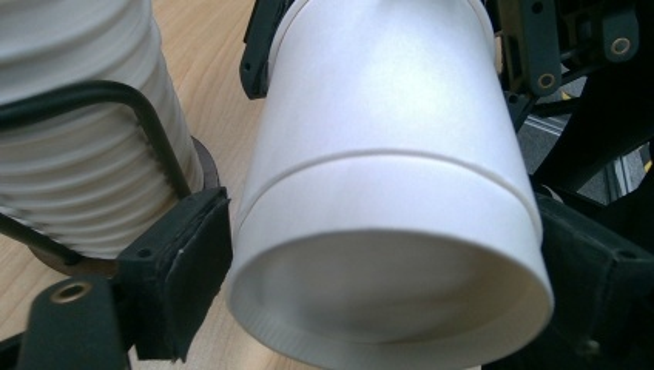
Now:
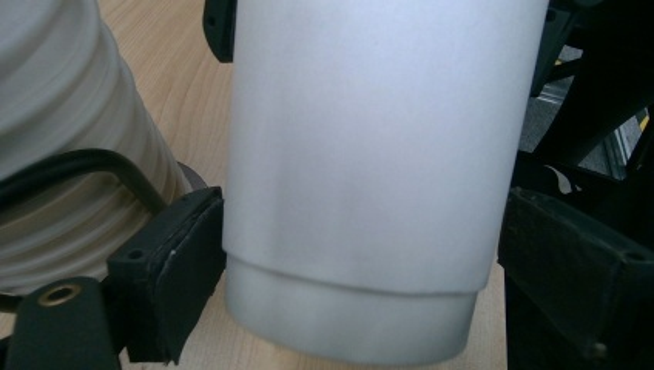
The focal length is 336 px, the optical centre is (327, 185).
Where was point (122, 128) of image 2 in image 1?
[146, 74]
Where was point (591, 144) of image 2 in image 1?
[591, 172]
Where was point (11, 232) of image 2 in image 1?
[36, 149]
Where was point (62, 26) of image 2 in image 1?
out of view
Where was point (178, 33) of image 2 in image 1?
[203, 19]
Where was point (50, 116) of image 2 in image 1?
[87, 44]
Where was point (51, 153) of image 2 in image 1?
[83, 78]
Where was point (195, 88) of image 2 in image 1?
[212, 71]
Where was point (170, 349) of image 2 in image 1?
on the gripper
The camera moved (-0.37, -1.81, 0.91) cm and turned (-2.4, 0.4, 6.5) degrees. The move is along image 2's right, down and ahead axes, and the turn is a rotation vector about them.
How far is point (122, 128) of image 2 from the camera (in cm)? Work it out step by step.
In image 1: (146, 74)
Lens distortion: small
With the camera's turn undone = (146, 74) rotated by (2.4, -0.4, -6.5) degrees = (128, 80)
Shift in y = 80 - 128 = -48 px
Pixels from centre = 80 - 185 = -105 px
Depth = (focal length * move down - pixels from centre * move ahead) / shift = (336 * (-1.81) - (-105) * 0.91) / (-48) = (-608.16 - (-95.55)) / (-48) = -512.61 / (-48) = 10.7 cm
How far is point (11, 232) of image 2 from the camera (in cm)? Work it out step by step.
In image 1: (36, 149)
Lens distortion: small
With the camera's turn undone = (36, 149) rotated by (2.4, -0.4, -6.5) degrees = (28, 168)
Shift in y = 168 - 232 = -64 px
Pixels from centre = 168 - 185 = -17 px
Depth = (focal length * move down - pixels from centre * move ahead) / shift = (336 * (-1.81) - (-17) * 0.91) / (-64) = (-608.16 - (-15.47)) / (-64) = -592.69 / (-64) = 9.3 cm
